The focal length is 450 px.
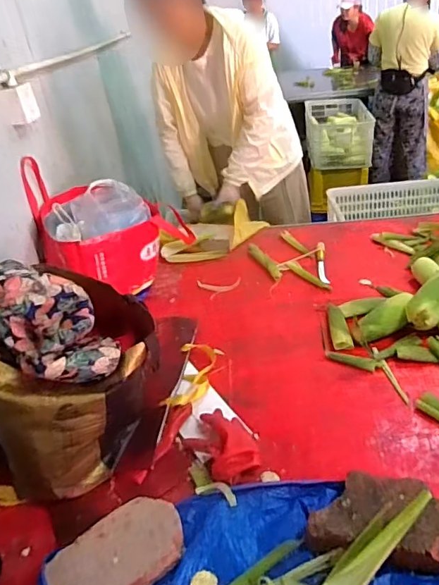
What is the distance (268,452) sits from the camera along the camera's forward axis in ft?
2.766

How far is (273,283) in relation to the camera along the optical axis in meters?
1.308

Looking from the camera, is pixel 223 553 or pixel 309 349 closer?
pixel 223 553

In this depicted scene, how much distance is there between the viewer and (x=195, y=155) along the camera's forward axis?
1.890 metres

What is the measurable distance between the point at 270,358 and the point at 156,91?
117.2cm

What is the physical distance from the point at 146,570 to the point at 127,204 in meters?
0.816

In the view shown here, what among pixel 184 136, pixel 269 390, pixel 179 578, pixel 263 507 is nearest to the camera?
pixel 179 578

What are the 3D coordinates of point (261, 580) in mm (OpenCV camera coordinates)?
(63, 385, 654)

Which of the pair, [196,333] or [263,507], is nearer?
[263,507]

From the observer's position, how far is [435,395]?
35.04 inches

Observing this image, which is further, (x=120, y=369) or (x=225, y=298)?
(x=225, y=298)

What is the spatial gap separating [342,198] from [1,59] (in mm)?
1379

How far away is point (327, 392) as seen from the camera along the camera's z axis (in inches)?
37.14

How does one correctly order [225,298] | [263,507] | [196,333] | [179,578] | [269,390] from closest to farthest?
1. [179,578]
2. [263,507]
3. [269,390]
4. [196,333]
5. [225,298]

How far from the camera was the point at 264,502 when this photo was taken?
0.761 meters

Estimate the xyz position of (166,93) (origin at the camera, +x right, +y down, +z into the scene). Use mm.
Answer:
(-193, -761, 1679)

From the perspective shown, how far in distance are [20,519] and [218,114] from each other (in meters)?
1.356

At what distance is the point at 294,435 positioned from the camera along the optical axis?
0.871m

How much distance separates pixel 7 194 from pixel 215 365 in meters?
0.626

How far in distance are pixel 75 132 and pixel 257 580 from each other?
142.9cm

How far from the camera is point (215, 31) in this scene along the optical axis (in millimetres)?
1447

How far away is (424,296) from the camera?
1.016 m

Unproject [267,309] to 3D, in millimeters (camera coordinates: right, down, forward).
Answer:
(135, 41, 1209)
